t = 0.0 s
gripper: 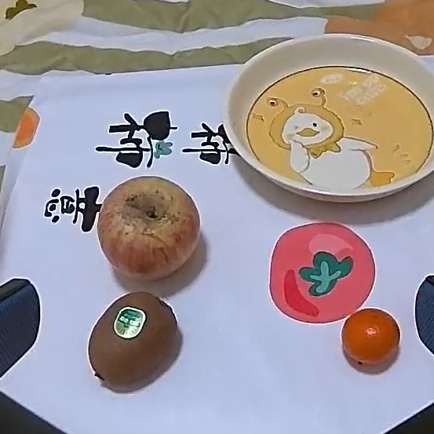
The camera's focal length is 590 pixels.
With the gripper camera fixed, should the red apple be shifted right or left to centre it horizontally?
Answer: right
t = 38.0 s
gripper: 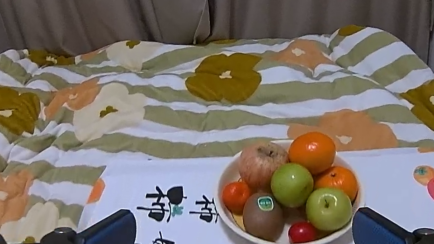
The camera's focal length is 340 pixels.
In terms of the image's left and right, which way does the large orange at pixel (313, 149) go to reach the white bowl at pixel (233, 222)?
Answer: left
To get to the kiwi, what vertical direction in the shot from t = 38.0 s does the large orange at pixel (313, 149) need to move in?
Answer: down
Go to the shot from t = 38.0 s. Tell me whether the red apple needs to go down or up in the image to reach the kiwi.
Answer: down
